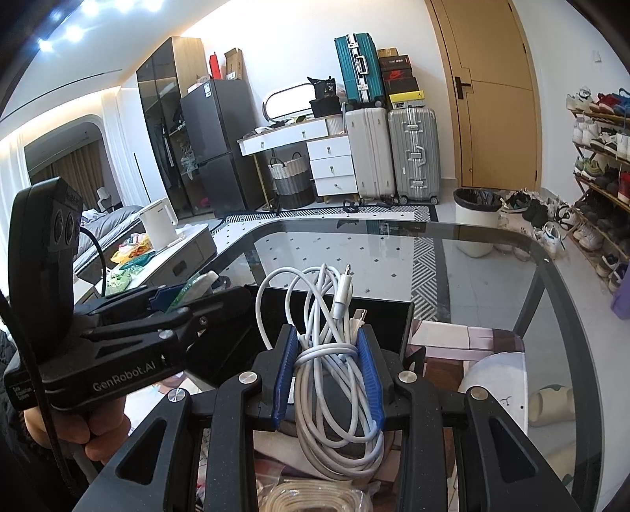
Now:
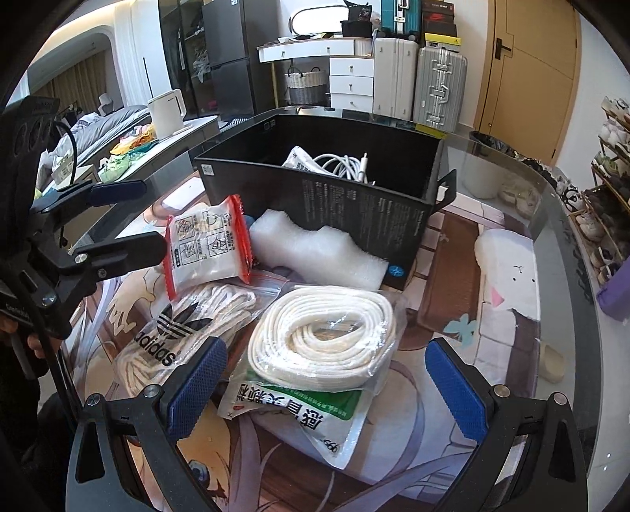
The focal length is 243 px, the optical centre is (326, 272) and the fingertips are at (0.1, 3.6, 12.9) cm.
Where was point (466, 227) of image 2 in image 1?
[450, 373]
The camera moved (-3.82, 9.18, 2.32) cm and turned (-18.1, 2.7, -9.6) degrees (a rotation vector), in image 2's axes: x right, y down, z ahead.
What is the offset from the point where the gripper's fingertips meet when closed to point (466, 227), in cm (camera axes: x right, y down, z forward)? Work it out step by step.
Match in image 1: (450, 373)
Lens distortion: too large to triangulate
Estimated depth ≈ 20.6 cm
Right of the camera ≈ 13.7 cm
Down from the camera ≈ -4.4 cm
From the fingertips = (right, down, depth) - fingertips = (13.7, -4.4, 20.6) - (0.1, 3.6, 12.9) = (13.6, -8.0, 7.7) cm
Between the fingers? no
